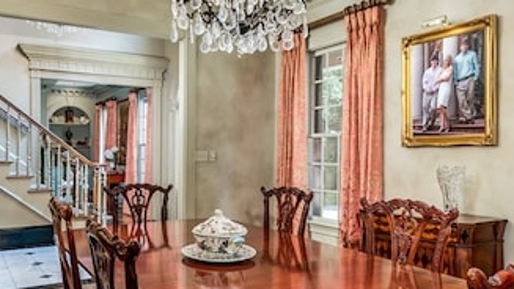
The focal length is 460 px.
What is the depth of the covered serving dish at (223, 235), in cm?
212.7
